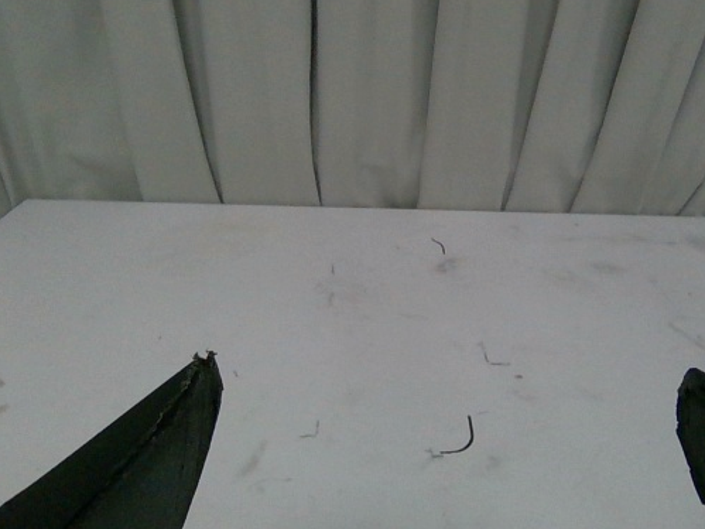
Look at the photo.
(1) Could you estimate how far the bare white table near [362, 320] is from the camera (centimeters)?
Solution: 52.0 cm
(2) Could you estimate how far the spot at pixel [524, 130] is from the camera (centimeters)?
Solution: 62.6 cm
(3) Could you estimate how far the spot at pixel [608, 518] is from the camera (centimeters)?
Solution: 35.2 cm
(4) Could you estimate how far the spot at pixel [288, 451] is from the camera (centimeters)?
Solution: 39.9 cm
